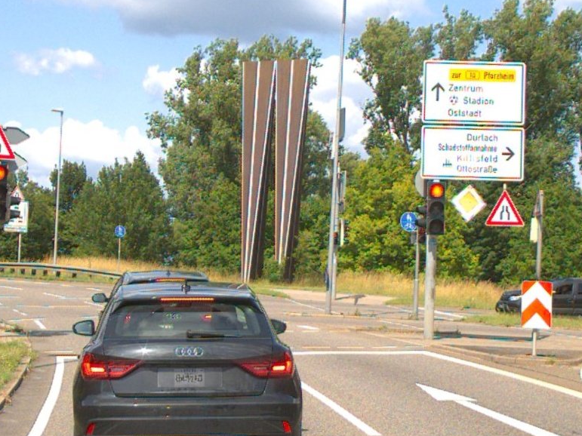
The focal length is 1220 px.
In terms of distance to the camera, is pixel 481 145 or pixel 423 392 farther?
pixel 481 145

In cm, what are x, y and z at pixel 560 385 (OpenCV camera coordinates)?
(362, 215, 1658)

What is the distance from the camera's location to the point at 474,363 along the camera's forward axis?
19.7m

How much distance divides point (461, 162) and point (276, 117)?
136 feet

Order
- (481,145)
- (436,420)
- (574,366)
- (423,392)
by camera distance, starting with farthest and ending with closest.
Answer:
(481,145) → (574,366) → (423,392) → (436,420)

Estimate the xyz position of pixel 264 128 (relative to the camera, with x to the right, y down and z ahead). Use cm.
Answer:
(-150, -474, 6804)

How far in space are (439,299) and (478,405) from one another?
41.7 meters

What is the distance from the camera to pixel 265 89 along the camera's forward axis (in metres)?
68.3

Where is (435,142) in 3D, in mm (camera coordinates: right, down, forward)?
(3147, -1580, 27009)

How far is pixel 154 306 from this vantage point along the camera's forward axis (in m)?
8.85

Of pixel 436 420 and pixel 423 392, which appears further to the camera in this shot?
pixel 423 392

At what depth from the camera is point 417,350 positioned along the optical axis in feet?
73.6

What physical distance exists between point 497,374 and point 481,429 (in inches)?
235

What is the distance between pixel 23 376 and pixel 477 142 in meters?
13.7

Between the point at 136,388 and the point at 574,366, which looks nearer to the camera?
the point at 136,388

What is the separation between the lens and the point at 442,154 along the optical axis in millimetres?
26985

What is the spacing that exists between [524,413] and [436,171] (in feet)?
45.9

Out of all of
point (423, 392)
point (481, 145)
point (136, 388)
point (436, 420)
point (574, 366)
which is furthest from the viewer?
point (481, 145)

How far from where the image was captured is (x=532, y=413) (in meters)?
13.3

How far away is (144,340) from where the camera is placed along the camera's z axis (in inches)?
337

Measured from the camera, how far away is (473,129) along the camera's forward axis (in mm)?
27017

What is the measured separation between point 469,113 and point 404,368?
32.1 feet

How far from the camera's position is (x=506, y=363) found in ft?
65.7
